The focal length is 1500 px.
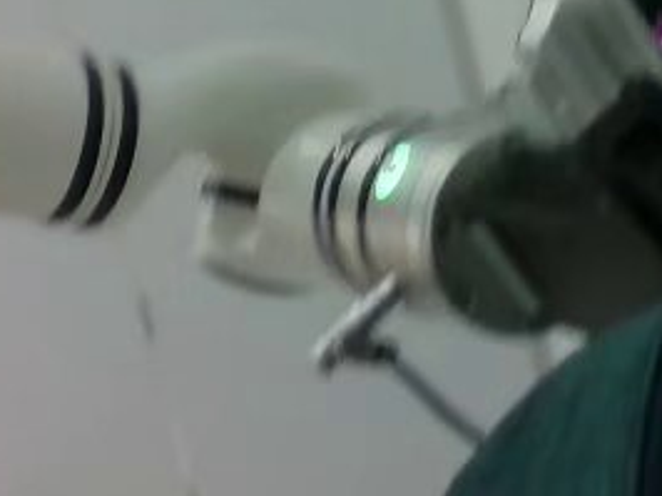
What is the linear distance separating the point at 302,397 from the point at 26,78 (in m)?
0.923

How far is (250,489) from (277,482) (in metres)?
0.025

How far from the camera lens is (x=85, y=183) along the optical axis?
50.5 cm

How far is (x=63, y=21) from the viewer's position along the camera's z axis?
138.1 centimetres

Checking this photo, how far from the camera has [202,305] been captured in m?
1.393

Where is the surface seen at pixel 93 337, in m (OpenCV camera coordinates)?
(-0.212, 0.080, 1.398)

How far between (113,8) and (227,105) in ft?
2.935

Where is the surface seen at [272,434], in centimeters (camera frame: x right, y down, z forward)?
(-5.2, 16.9, 139.3)

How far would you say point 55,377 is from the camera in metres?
1.399

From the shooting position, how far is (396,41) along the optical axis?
53.91 inches

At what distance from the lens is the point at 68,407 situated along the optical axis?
139.9 cm

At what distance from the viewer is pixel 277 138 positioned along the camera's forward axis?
1.707 feet

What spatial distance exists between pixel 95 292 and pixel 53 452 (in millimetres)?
146

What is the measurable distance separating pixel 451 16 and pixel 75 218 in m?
0.867

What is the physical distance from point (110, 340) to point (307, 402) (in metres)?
0.185

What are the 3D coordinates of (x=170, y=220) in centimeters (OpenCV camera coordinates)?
(-14.4, -2.5, 139.3)

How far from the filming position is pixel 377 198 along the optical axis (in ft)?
1.528

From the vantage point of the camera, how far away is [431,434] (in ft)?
4.545
